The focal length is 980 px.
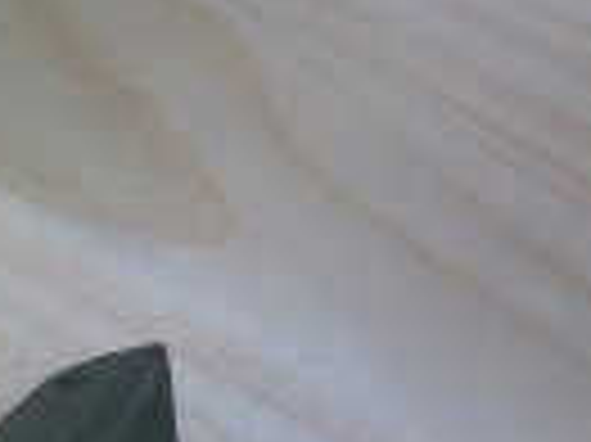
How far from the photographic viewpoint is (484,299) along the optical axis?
11.5cm

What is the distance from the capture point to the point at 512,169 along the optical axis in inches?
4.95

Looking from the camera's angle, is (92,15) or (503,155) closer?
(503,155)

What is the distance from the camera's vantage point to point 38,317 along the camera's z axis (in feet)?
0.402

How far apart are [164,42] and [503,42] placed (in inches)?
1.88

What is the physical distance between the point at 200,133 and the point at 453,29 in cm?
3.8

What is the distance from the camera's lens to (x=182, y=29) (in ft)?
0.488

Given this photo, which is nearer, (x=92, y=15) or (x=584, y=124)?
(x=584, y=124)

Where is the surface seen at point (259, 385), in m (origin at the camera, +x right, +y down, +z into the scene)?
(-0.004, 0.019, 0.113)

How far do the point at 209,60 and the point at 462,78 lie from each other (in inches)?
1.40

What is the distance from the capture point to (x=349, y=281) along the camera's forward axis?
0.391 feet

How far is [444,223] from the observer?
12.2cm

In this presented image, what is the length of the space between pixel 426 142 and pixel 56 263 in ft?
0.161

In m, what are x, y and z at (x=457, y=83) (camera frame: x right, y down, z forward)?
(0.023, -0.019, 0.136)

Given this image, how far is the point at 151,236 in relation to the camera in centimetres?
12.7

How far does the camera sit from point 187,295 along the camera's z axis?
121 mm

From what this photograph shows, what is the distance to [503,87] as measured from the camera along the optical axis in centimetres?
13.4

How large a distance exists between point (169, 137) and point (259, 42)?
0.066ft

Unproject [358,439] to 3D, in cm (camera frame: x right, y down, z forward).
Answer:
(0.7, 2.4, 10.7)

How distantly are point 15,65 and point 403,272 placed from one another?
6.5 cm

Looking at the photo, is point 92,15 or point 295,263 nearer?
point 295,263
